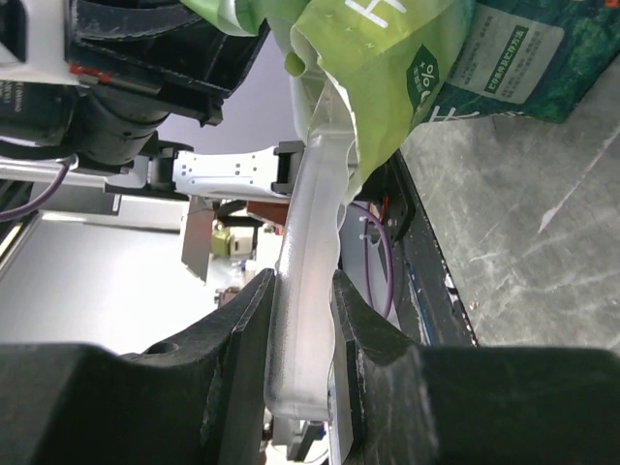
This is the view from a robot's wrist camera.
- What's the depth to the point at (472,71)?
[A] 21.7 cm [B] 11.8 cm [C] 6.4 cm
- A
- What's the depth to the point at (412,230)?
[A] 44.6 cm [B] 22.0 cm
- A
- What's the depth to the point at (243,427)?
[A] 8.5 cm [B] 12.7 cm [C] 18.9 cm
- A
